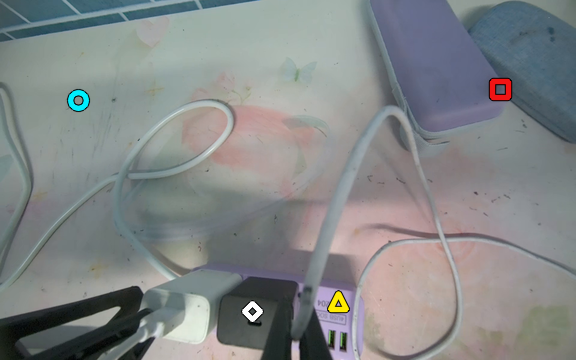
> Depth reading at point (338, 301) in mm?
169 mm
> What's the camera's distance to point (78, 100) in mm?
291 mm
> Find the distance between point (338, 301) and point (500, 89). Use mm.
213 mm
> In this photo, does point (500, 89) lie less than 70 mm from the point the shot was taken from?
No
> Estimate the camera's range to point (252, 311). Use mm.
126 mm
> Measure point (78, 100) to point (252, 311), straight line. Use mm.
376 mm
